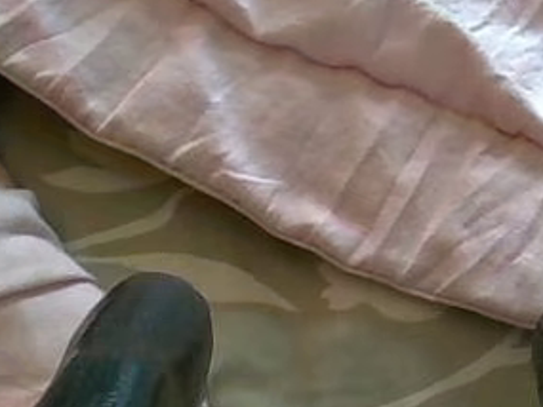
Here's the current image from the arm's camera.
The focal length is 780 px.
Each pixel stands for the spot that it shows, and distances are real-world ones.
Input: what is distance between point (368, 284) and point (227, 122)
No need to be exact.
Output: ~57 millimeters.
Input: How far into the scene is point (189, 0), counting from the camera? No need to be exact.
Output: ~223 millimeters.
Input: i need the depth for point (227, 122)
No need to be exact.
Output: ~209 millimeters.
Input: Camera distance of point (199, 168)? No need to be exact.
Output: ~203 millimeters.
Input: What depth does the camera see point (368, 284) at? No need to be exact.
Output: ~200 millimeters.
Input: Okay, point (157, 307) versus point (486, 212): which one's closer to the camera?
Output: Point (157, 307).
